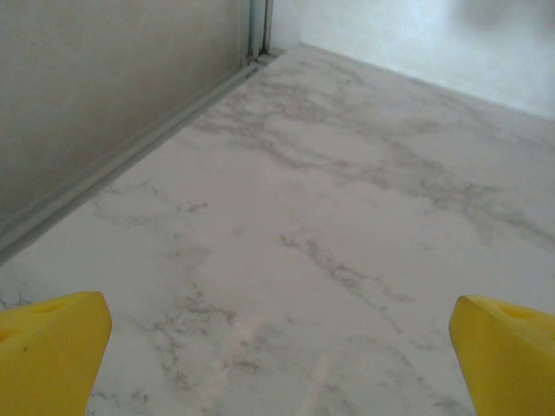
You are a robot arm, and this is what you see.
In camera coordinates, the spot at pixel (384,377) has a depth of 18.8 centimeters.
In camera coordinates, the spot at pixel (363,237) has a depth of 25.5 centimeters.
In camera coordinates, the spot at pixel (489,49) has a depth of 39.0 centimeters.
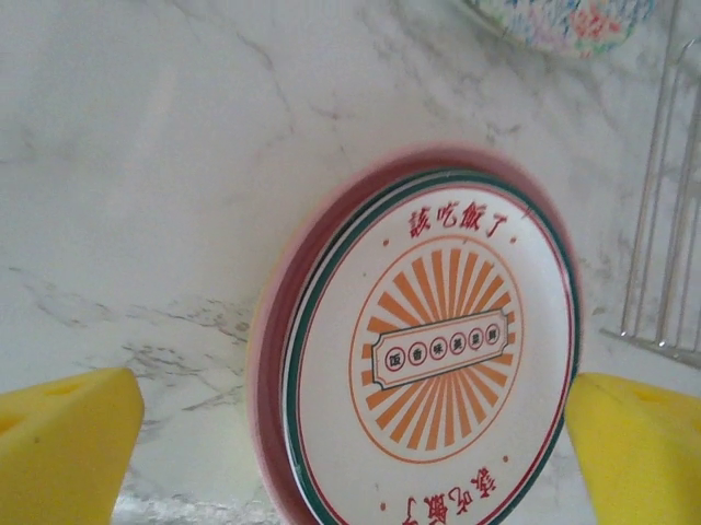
In camera coordinates, the spot at pixel (494,161) has a depth of 20.8 centimeters.
In camera coordinates, the spot at pixel (411,360) has a depth of 20.0 centimeters.
In camera coordinates, the spot at pixel (153,499) has a depth of 17.4 centimeters.
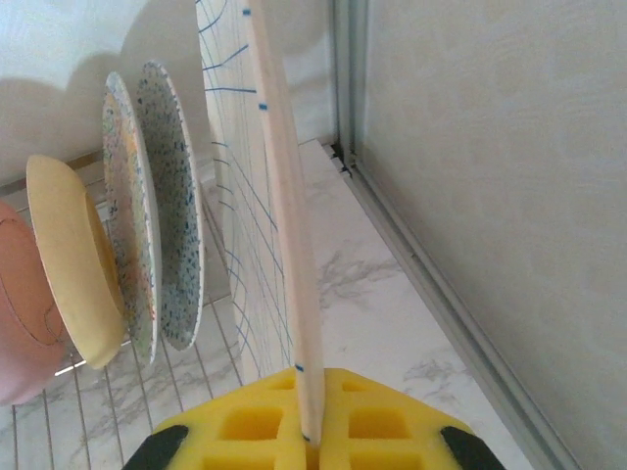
In camera coordinates, the spot at pixel (419,235) has a depth of 50.3 centimeters.
In camera coordinates, the spot at pixel (22,321) has a depth of 30.3 centimeters.
In camera coordinates, the spot at pixel (364,52) has a depth of 43.7 centimeters.
